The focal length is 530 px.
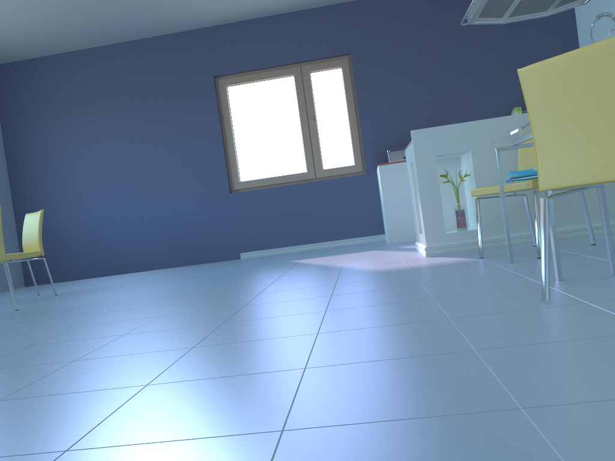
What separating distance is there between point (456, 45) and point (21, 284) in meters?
5.35

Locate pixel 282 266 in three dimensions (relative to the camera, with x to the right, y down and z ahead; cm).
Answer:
(-19, 28, 406)

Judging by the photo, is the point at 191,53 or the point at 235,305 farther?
the point at 191,53

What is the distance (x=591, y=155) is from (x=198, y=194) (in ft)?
15.5

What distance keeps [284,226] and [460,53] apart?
99.5 inches

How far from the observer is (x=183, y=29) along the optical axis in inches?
222

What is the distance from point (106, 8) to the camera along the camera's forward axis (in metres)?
4.88

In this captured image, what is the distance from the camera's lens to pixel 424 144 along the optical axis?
131 inches

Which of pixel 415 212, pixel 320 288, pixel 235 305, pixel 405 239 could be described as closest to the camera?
pixel 235 305

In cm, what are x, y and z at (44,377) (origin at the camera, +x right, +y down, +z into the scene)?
(-75, 42, 151)

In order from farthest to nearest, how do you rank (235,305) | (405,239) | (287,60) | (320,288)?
(287,60)
(405,239)
(320,288)
(235,305)

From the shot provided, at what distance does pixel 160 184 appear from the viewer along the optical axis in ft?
19.0

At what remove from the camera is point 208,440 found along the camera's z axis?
2.93ft

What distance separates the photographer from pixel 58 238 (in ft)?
19.5

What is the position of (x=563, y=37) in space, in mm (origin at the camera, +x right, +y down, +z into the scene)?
(2546, -1923, 5306)

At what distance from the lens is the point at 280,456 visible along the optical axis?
0.80 m

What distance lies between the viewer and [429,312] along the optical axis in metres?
1.68

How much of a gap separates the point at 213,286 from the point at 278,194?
2.44 metres

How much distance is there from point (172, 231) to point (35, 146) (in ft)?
5.98

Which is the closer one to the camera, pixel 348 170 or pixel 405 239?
pixel 405 239

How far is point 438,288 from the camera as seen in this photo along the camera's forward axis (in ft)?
6.91

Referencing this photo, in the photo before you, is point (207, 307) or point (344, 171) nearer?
point (207, 307)

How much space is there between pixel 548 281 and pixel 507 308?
5.7 inches
